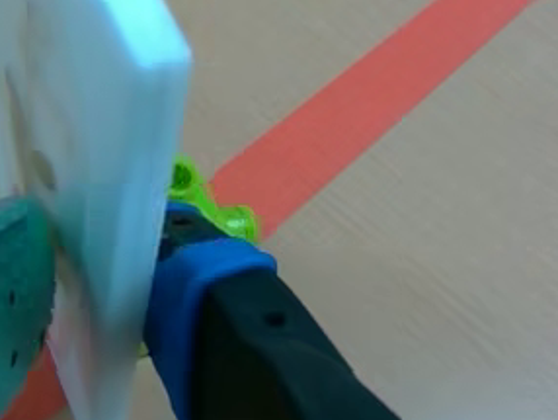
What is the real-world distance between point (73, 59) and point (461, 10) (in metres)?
0.170

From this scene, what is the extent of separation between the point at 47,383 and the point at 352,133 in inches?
3.76

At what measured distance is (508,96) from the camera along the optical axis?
20.9cm

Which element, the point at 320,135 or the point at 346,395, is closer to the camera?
the point at 346,395

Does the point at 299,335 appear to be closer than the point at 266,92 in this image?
Yes

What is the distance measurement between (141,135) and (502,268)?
4.84 inches

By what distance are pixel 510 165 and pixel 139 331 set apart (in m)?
0.122

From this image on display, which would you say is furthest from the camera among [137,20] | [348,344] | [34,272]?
[348,344]

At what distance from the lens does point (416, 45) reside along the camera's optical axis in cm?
21.5

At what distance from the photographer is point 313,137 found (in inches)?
7.46

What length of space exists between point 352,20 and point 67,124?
143mm

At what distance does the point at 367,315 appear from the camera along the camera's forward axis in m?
0.163

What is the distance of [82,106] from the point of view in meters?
0.080

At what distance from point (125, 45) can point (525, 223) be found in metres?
0.139

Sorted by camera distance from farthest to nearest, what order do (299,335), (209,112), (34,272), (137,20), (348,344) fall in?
(209,112) > (348,344) > (34,272) > (299,335) > (137,20)

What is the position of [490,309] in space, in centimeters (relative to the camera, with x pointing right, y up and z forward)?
(4.4, -2.1, 16.9)

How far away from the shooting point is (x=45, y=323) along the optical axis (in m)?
0.121

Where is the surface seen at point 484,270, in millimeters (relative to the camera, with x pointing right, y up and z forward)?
(44, -13, 175)

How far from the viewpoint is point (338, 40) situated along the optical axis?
0.695 feet

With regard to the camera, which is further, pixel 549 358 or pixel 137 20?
pixel 549 358

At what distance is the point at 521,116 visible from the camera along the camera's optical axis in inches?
8.08

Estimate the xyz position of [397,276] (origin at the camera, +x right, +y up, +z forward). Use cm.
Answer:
(2.5, -1.4, 17.0)

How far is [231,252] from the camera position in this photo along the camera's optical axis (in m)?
0.099
